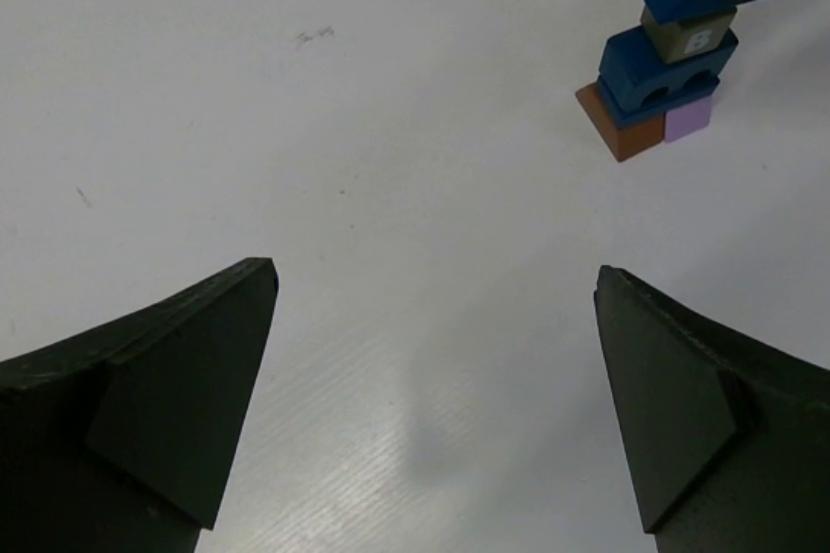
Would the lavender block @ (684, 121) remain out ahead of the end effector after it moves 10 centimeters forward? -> yes
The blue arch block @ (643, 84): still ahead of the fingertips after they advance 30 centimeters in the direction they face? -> no
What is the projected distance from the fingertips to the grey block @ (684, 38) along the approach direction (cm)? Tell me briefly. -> Still 15.3 centimeters.
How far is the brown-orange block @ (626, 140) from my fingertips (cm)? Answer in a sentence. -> The gap is 22.1 centimeters.
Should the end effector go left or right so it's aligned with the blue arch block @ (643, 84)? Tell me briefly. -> From what I can see, right.
